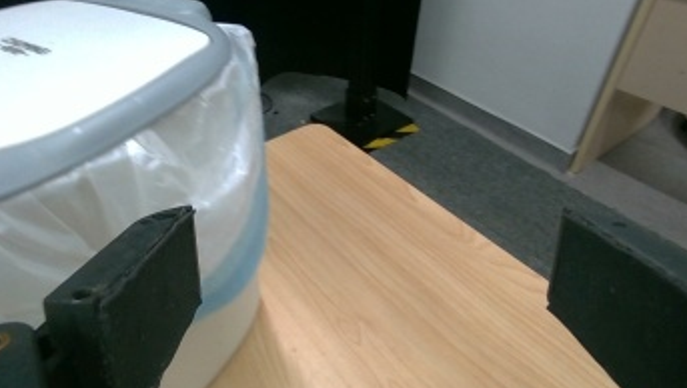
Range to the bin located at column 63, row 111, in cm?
~18.1 centimetres
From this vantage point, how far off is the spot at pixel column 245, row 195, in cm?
~22.5 centimetres
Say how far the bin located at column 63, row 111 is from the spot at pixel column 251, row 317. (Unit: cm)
~24.4 centimetres
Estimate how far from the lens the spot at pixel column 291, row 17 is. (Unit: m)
~1.633 metres
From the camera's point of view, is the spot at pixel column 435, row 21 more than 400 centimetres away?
Nope
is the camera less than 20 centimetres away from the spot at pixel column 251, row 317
Nope
